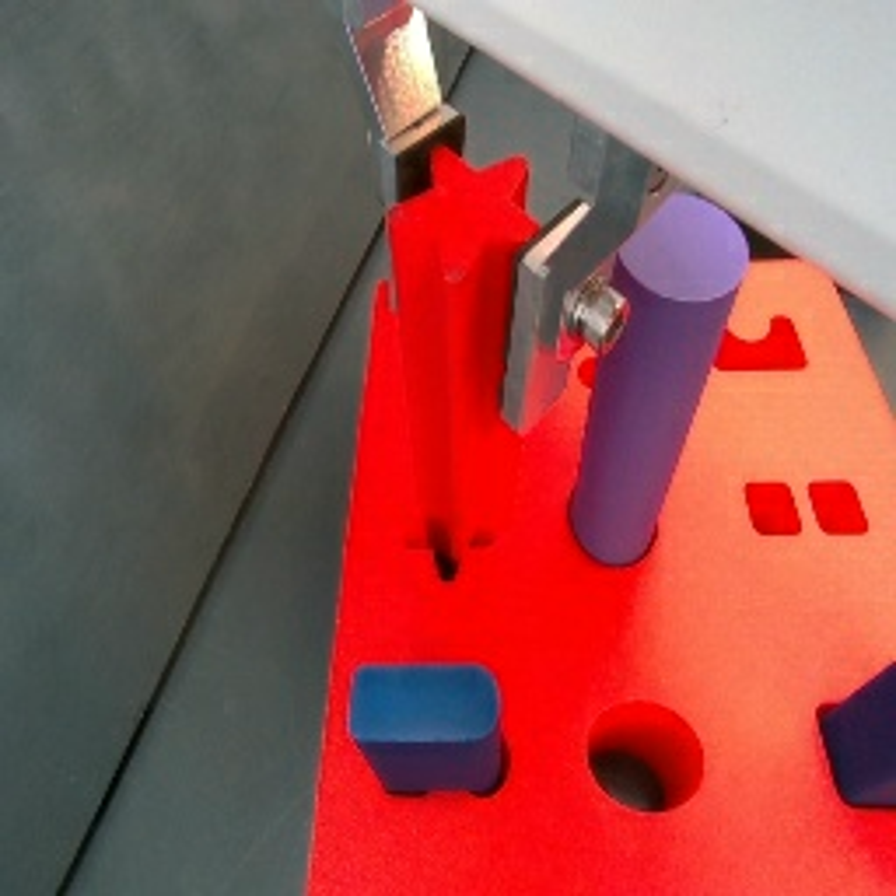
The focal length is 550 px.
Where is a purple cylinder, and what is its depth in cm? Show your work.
Pixel: (680, 274)
Endpoints: (603, 363), (699, 396)
Apparent size = √((699 - 603)² + (396 - 363)²) = 102 px
Physical size ≈ 2.7 cm
Depth = focal length × physical size / apparent size = 550 × 2.7 / 102 = 14.6 cm
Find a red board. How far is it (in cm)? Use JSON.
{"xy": [715, 659], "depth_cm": 19.1}
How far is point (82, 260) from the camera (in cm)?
25.5
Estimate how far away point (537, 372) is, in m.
0.122
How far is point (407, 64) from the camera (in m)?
0.129
